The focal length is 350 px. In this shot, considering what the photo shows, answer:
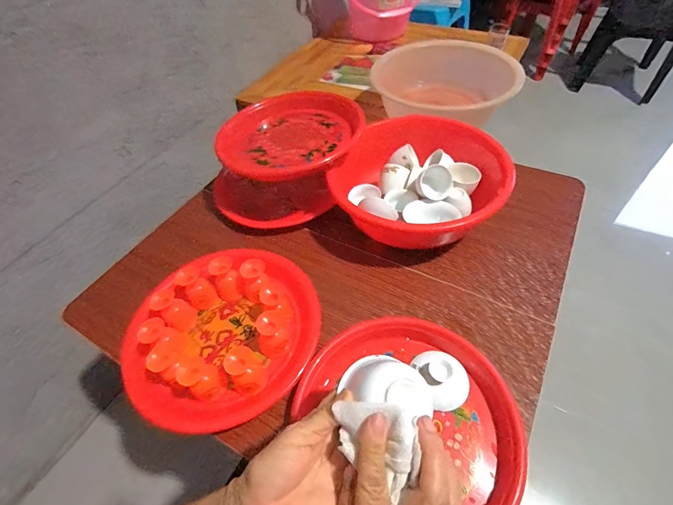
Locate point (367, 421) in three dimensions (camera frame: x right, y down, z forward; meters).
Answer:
(0.023, 0.124, 0.253)

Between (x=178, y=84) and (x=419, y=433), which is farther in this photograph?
(x=178, y=84)

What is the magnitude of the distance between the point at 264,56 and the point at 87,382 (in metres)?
1.065

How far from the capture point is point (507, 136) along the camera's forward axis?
2112 millimetres

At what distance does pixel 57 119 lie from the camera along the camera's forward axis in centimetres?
68.0

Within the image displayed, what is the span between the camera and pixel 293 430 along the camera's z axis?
26.7cm

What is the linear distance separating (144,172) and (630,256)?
2.277 meters

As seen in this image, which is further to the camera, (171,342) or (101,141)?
(101,141)

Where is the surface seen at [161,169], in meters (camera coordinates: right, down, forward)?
(-0.454, -0.216, 0.896)

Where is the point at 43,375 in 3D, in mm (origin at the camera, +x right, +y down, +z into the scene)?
(-700, 295, 828)

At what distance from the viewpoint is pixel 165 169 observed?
2.983ft

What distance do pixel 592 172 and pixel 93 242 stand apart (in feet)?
8.568

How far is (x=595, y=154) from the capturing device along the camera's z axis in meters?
2.128

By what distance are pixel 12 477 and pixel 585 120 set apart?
8.856 ft

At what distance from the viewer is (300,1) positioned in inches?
45.10

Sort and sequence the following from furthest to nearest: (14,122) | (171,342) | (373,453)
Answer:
(14,122) > (171,342) > (373,453)

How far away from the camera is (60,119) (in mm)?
684

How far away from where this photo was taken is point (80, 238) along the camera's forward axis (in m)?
0.779

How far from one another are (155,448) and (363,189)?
104.5 centimetres

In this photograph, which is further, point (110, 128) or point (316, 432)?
point (110, 128)

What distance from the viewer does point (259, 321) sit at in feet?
1.424

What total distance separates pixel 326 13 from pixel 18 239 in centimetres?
118.3

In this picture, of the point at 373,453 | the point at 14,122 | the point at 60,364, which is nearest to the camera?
the point at 373,453
